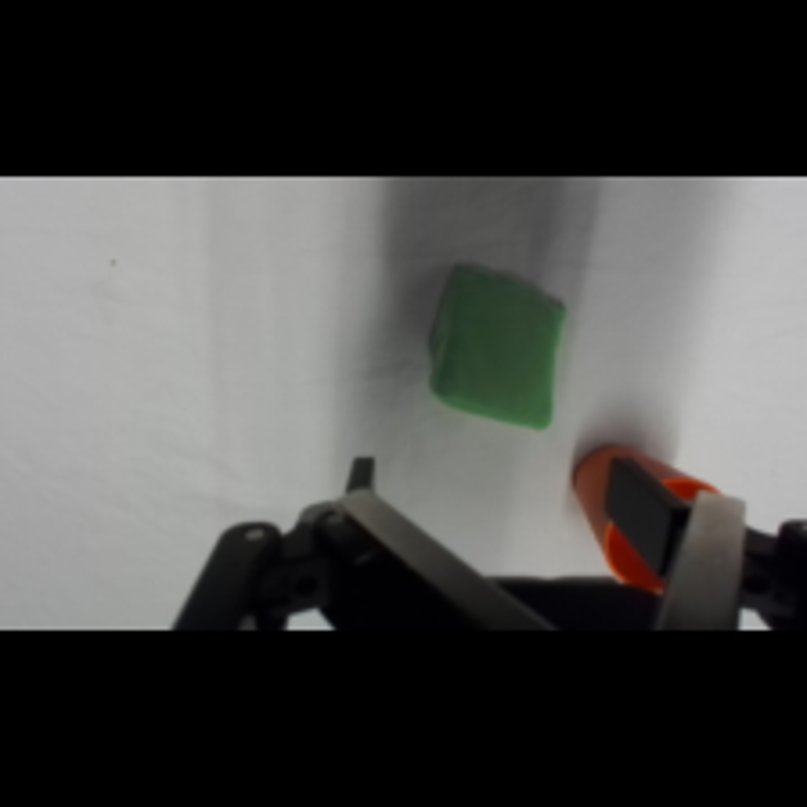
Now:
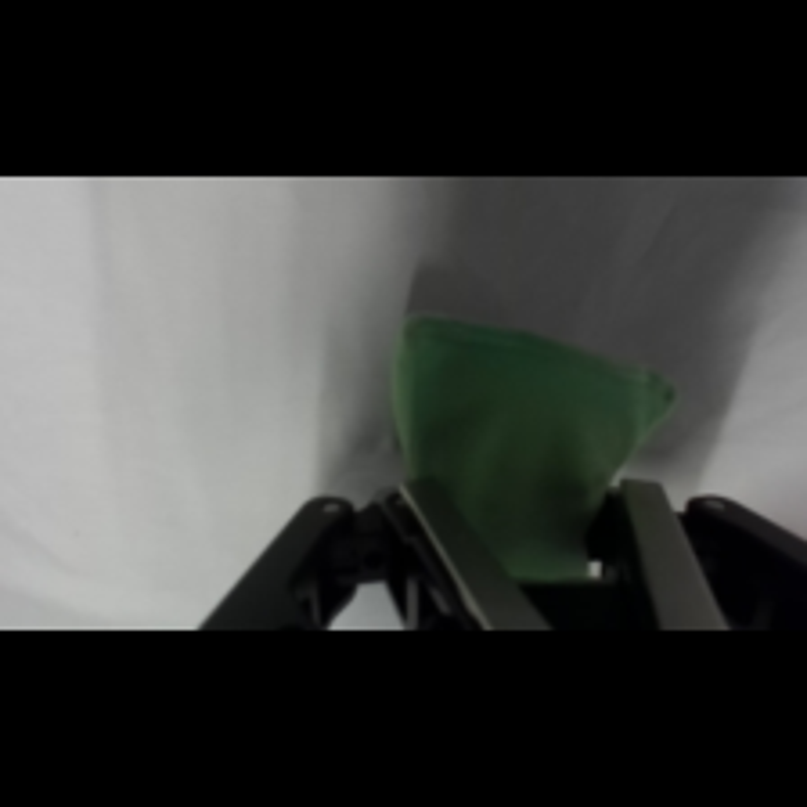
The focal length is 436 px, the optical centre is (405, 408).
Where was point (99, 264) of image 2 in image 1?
[271, 311]
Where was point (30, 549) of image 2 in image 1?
[220, 464]
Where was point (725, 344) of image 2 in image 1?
[564, 330]
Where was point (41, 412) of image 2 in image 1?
[235, 386]
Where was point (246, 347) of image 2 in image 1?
[341, 346]
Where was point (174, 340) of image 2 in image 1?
[306, 345]
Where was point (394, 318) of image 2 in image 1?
[411, 328]
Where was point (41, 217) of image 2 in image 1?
[246, 291]
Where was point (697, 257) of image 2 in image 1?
[545, 292]
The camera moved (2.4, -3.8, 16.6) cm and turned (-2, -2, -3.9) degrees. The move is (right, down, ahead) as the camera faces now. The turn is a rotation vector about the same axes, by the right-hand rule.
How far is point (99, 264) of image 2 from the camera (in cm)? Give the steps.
In image 1: (271, 311)
Lens distortion: small
Corrected for the turn = (271, 311) rotated by (2, 2, 3.9) degrees = (294, 288)
Shift in x = 294 − 99 = 195 px
Pixels from centre = 294 − 405 = -111 px
Depth = (focal length × move right − pixels from centre × move ahead) ÷ shift = (436 × 2.4 − (-111) × 16.6) ÷ 195 = (1046.4 − (-1842.6)) ÷ 195 = 2889 ÷ 195 = 14.8 cm
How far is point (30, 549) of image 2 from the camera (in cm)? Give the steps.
In image 1: (220, 464)
Lens distortion: small
Corrected for the turn = (220, 464) rotated by (2, 2, 3.9) degrees = (235, 436)
Shift in x = 235 − 30 = 205 px
Pixels from centre = 235 − 405 = -170 px
Depth = (focal length × move right − pixels from centre × move ahead) ÷ shift = (436 × 2.4 − (-170) × 16.6) ÷ 205 = (1046.4 − (-2822)) ÷ 205 = 3868.4 ÷ 205 = 18.9 cm
